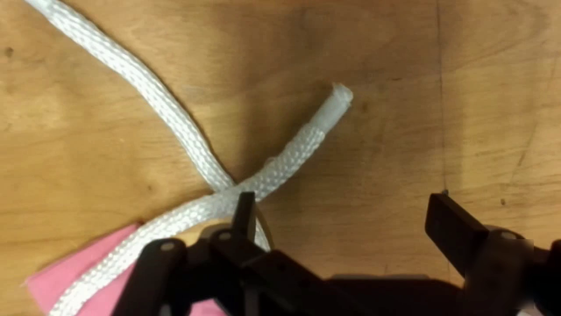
Estimate the distance that separates the spot at pixel x=293, y=65 and the spot at pixel x=164, y=57. Use centimetres. Round it. Tell me briefly.
That's roughly 8 centimetres.
What's the depth to the spot at pixel x=327, y=127 (centimetres)? Round it. Tell me briefly.
Its depth is about 20 centimetres.
What's the camera depth reading for the spot at pixel x=293, y=65 (centimetres)? Round it. Tell me briefly.
Its depth is about 19 centimetres.
Depth reading at the spot at pixel x=147, y=204 (centimetres)? Round it. Tell me briefly.
Around 20 centimetres.
Depth of the spot at pixel x=414, y=134 from the viewer (centimetres)? Round it. Tell me briefly.
I'd say 21 centimetres.
What distance separates the spot at pixel x=516, y=65 from the camera (centimetres)? Round it. Tell me briefly.
Its depth is about 20 centimetres.
Estimate the camera's range to the spot at pixel x=296, y=85. Use centimetres. Round it. Tell me briefly.
19 centimetres from the camera.
